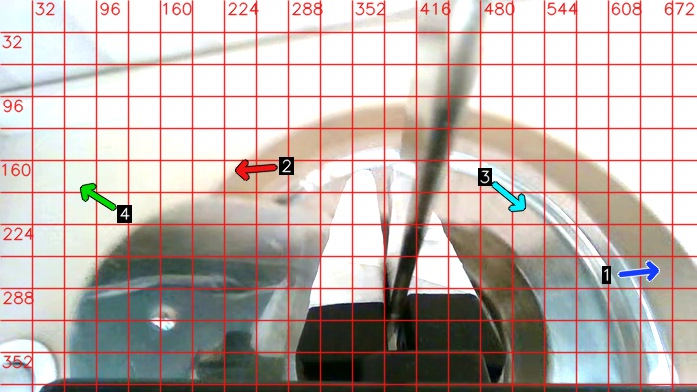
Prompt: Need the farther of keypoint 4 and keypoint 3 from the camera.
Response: Keypoint 4.

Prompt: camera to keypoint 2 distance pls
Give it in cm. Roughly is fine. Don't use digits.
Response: Twenty-five centimetres.

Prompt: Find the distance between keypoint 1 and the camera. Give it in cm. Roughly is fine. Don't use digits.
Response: Nineteen centimetres.

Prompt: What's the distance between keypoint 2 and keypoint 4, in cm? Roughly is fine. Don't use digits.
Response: Thirteen centimetres.

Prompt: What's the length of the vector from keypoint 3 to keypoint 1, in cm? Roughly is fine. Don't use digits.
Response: Eight centimetres.

